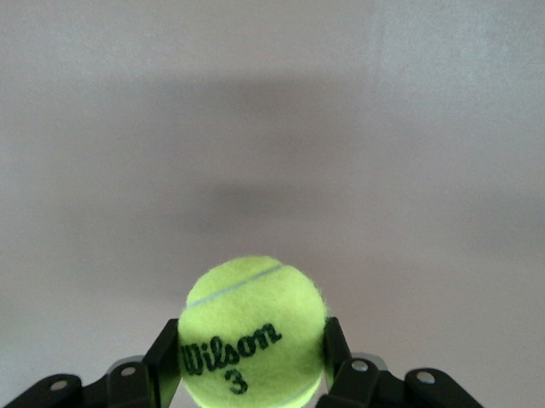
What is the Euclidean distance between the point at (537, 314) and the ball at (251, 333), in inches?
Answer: 14.5 inches
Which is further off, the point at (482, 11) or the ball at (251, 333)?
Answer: the point at (482, 11)
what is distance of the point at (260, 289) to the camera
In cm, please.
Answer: 13.4 centimeters
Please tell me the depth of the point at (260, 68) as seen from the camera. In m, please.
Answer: 0.317 meters
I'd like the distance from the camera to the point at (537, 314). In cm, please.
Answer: 35.2 centimeters
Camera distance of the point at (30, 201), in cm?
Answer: 42.8 centimeters
